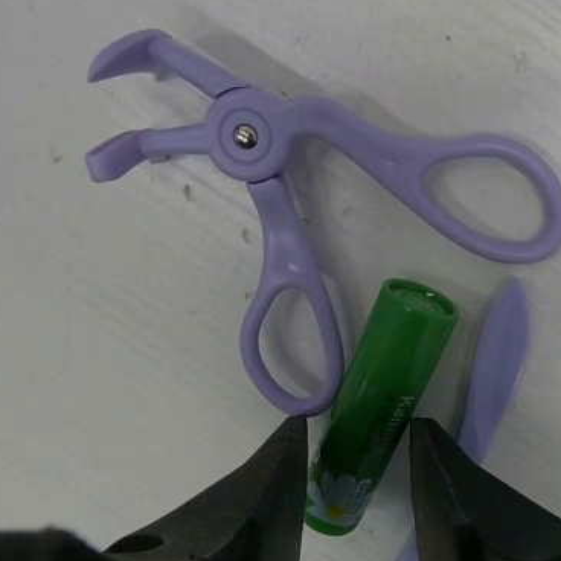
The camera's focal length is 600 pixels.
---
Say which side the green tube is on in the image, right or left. Right
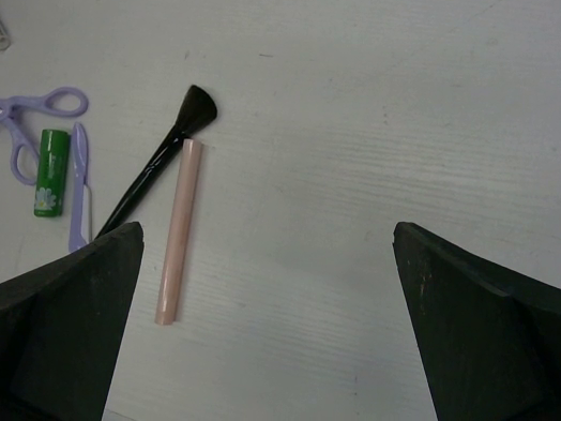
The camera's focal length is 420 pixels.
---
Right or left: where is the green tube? Left
